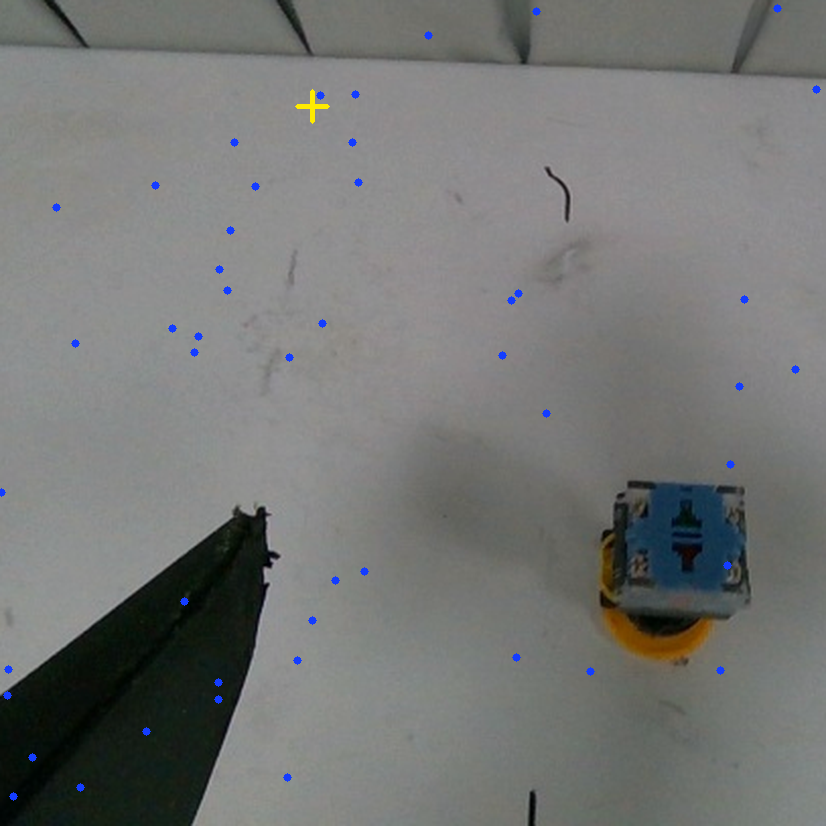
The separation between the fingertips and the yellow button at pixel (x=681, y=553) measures 119 mm.
